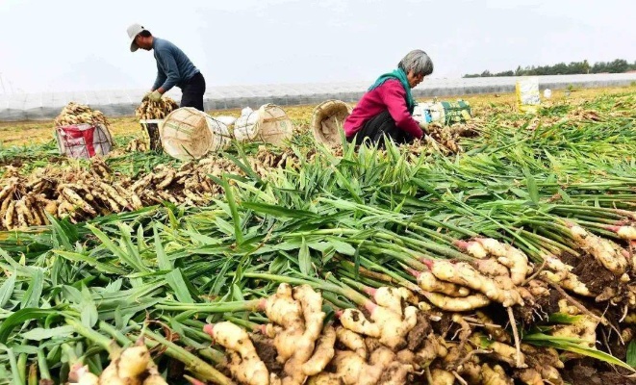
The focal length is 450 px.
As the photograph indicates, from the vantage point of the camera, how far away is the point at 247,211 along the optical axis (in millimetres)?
1646

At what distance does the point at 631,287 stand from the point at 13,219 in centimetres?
259

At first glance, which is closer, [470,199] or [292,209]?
[292,209]

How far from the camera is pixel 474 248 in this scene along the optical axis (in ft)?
4.05

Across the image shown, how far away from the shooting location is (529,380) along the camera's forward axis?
1.05 m

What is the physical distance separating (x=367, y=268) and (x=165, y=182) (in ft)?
6.19

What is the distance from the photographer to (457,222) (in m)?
1.50

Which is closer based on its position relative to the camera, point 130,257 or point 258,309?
point 258,309

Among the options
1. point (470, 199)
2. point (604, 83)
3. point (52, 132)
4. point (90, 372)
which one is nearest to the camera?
point (90, 372)

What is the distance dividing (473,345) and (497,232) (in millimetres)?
485

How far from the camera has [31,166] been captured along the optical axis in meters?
4.00

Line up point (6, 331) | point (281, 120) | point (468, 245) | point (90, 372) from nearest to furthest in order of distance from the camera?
point (90, 372), point (6, 331), point (468, 245), point (281, 120)

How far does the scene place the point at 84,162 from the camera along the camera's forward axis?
3615mm

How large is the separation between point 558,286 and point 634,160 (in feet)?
5.18

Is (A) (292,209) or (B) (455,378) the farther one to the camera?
(A) (292,209)

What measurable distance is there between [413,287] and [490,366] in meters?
0.26

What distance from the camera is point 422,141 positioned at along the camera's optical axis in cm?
348

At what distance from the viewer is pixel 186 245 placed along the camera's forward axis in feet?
5.15

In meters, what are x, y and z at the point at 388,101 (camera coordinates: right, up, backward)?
(0.52, 0.68, -3.33)

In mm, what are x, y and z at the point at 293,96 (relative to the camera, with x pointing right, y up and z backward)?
(-655, 2608, -12195)

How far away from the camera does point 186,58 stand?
488 centimetres

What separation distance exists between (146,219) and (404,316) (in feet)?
4.75

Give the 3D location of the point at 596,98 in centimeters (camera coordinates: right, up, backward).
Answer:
(427, 144, -688)
